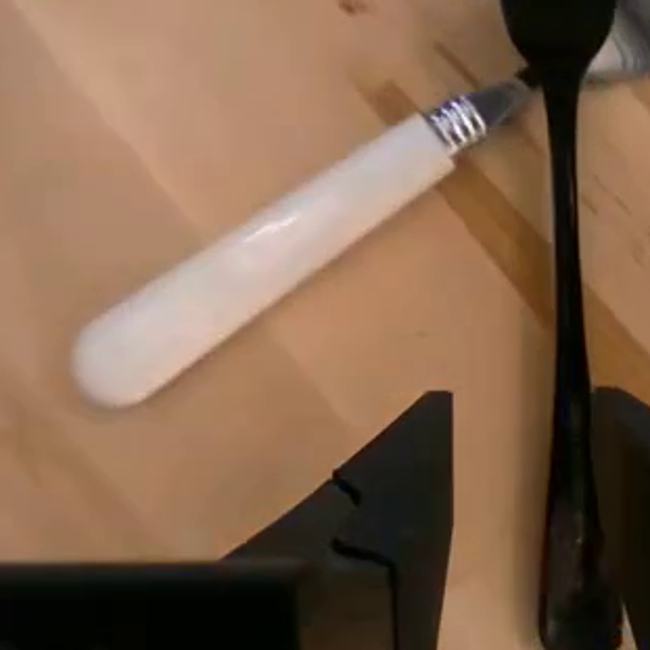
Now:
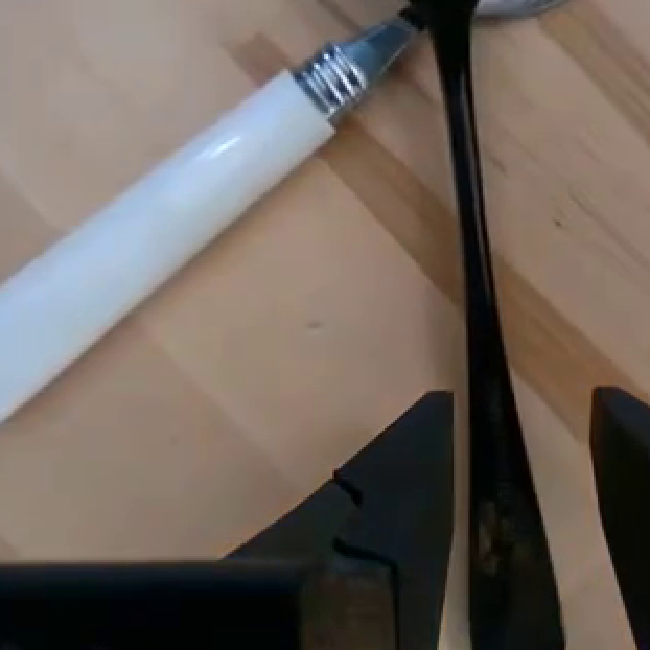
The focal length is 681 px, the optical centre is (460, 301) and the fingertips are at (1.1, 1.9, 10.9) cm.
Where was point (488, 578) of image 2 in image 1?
[557, 572]
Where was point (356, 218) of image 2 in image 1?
[464, 245]
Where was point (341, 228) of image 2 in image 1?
[450, 253]
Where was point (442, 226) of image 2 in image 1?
[539, 257]
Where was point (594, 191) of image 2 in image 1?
out of view
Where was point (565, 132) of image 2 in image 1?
out of view
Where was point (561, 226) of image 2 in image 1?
[642, 264]
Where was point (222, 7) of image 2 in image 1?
[360, 57]
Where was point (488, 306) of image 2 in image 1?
[574, 326]
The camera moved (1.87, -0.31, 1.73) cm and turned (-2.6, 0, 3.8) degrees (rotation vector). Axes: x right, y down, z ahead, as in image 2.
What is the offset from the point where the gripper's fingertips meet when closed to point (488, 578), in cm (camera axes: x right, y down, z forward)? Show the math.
In image 1: (557, 572)
Lens distortion: small
Corrected for the turn = (557, 572) rotated by (2.6, 0, -3.8) degrees = (572, 530)
Shift in x = 572 - 488 = 84 px
Pixels from centre = 572 - 460 = 112 px
Depth = (focal length · move right - pixels from centre · move ahead) / shift = (681 · 1.87 - 112 · 1.73) / 84 = (1273.47 - 193.76) / 84 = 1079.71 / 84 = 12.9 cm
Right of the camera = (x - centre x) · depth / focal length = (488 - 460) · 12.9 / 681 = 0.5 cm
Down from the camera = (y - centre y) · depth / focal length = (578 - 301) · 12.9 / 681 = 5.2 cm
From the fingertips = (right, down, depth) - fingertips = (0.5, 5.2, 12.9) - (1.1, 1.9, 10.9) = (-0.6, 3.3, 2.0) cm
If I closed now, would that point be between the fingertips? no
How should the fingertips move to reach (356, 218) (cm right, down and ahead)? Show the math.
In image 1: (464, 245)
Lens distortion: small
Corrected for the turn = (464, 245) rotated by (2.6, 0, -3.8) degrees = (459, 214)
Shift in x = 459 - 356 = 103 px
Pixels from centre = 459 - 460 = -1 px
Depth = (focal length · move right - pixels from centre · move ahead) / shift = (681 · 1.87 - (-1) · 1.73) / 103 = (1273.47 - (-1.73)) / 103 = 1275.2 / 103 = 12.4 cm
Right of the camera = (x - centre x) · depth / focal length = (356 - 460) · 12.4 / 681 = -1.9 cm
Down from the camera = (y - centre y) · depth / focal length = (218 - 301) · 12.4 / 681 = -1.5 cm
From the fingertips = (right, down, depth) - fingertips = (-1.9, -1.5, 12.4) - (1.1, 1.9, 10.9) = (-3.0, -3.4, 1.5) cm
If I closed now, would that point be between the fingertips? no
